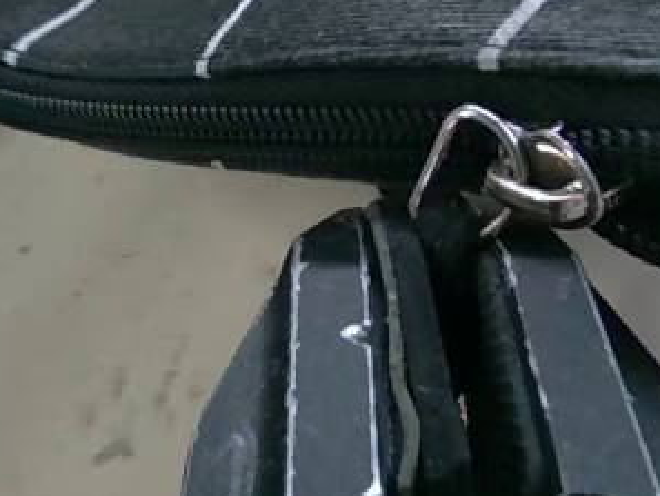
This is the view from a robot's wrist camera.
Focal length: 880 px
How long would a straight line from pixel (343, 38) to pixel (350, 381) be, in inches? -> roughly 1.5 inches
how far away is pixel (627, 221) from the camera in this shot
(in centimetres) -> roughly 8.7 centimetres
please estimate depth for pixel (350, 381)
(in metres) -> roughly 0.067 metres
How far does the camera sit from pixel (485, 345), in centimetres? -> roughly 7.2 centimetres
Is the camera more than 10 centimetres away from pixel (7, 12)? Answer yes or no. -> yes
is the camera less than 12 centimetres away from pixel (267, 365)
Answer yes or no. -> yes
